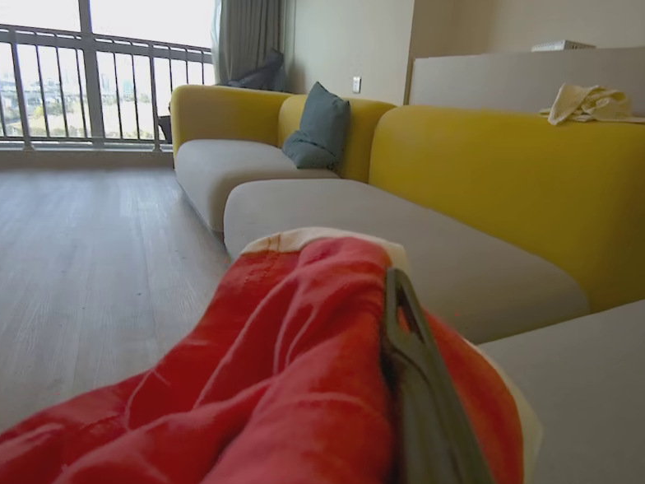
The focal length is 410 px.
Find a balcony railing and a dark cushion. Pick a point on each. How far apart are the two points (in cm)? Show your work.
Balcony railing: pixel (4, 88), depth ≈ 272.2 cm
Dark cushion: pixel (319, 137), depth ≈ 177.8 cm
Difference across the image ≈ 236.9 cm
Depth difference = 272.2 - 177.8 = 94.4 cm
Total distance = √(difference across the image² + depth difference²) = √(236.9² + 94.4²) = 255.0 cm
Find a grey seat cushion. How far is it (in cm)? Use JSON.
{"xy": [498, 292], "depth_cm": 74.2}
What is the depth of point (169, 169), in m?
3.016
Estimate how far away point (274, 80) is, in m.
3.178
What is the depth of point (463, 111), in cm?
128.7
